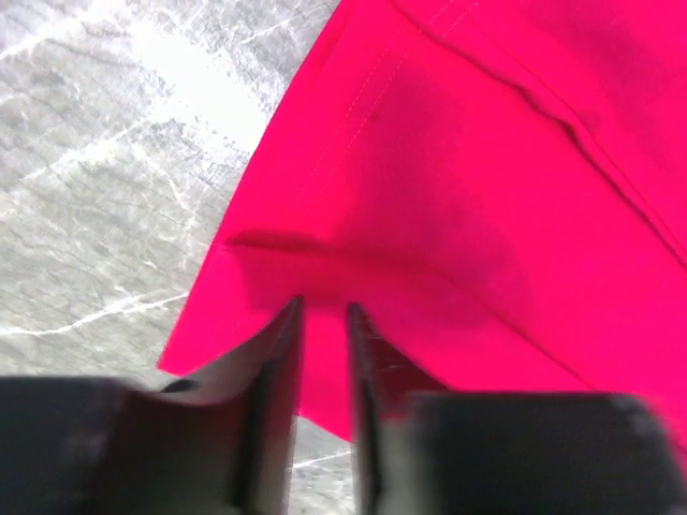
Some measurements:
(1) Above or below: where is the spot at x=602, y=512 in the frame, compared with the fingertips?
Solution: The spot at x=602, y=512 appears below the fingertips in the frame.
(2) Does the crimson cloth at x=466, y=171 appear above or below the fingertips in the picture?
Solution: In the picture, the crimson cloth at x=466, y=171 is above the fingertips.
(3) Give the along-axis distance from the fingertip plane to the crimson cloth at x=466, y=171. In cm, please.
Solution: 4.2 centimetres more.
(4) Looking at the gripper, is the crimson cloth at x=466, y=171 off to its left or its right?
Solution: Pretty sure it's right.
